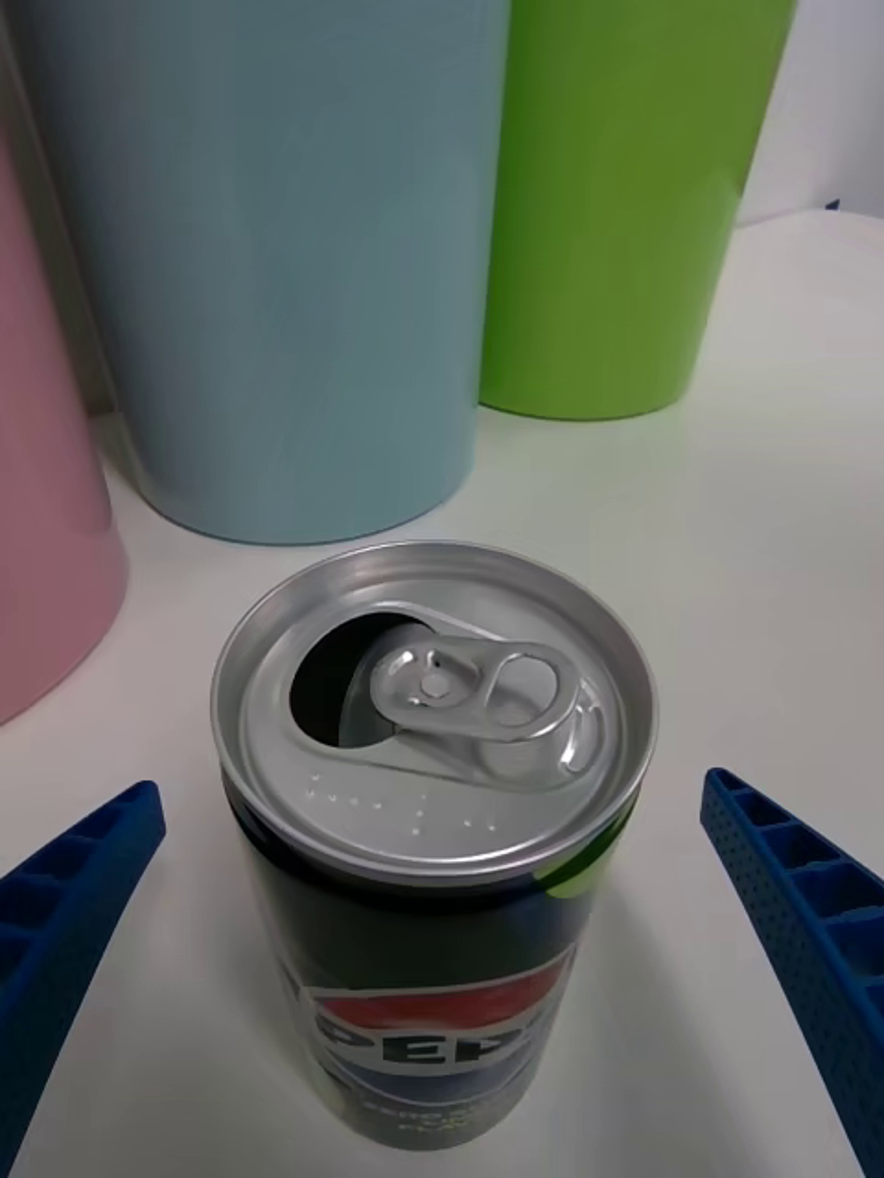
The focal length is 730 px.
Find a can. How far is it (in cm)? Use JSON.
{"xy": [428, 803], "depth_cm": 7.7}
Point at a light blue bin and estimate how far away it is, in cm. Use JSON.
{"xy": [286, 267], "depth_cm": 20.7}
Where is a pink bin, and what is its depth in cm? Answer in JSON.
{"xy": [63, 565], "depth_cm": 20.9}
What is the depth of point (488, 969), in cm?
8.3
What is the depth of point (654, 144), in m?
0.278
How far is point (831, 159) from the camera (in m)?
0.682
